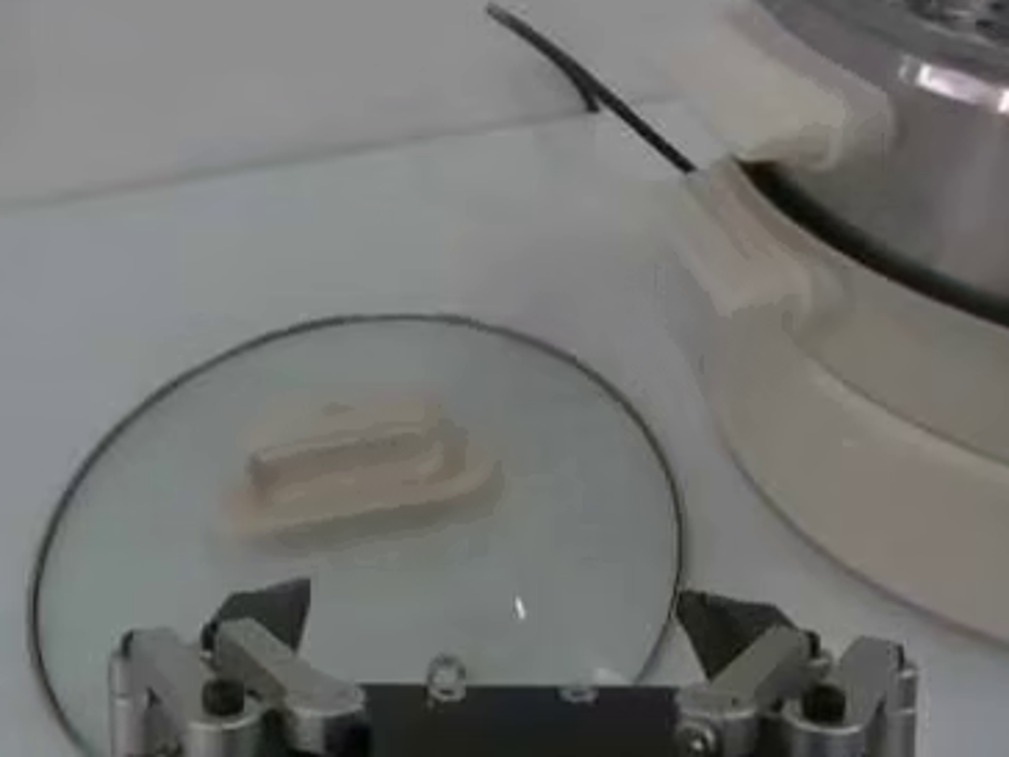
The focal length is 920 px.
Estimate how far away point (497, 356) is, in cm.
47.8
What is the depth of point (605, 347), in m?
0.483
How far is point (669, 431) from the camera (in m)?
0.437
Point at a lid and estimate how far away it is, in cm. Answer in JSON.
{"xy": [403, 458], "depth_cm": 39.3}
